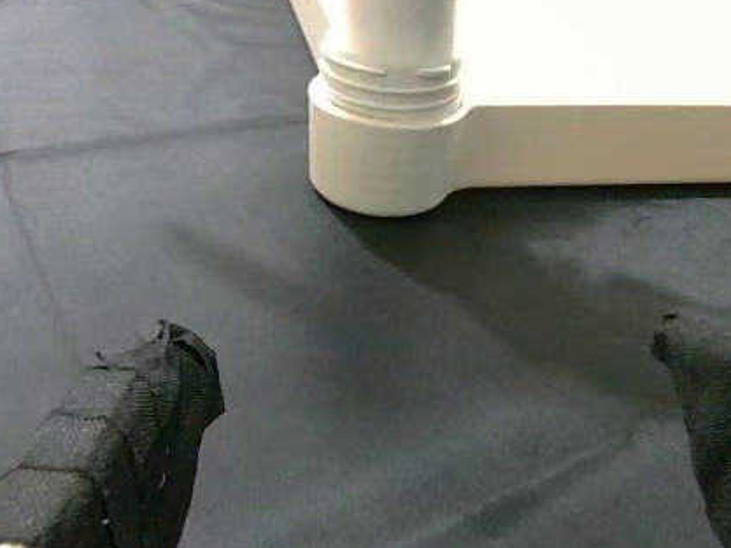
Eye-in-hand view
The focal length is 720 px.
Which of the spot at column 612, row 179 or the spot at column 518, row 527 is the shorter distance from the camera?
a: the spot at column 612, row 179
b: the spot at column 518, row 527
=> b
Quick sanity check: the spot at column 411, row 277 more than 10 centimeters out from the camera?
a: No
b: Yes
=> b
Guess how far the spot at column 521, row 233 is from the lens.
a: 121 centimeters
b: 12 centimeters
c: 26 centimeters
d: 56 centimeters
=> c
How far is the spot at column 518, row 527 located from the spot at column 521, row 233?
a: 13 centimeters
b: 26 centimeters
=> a
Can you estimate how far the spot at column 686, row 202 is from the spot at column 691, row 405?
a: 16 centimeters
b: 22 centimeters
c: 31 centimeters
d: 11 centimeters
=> b
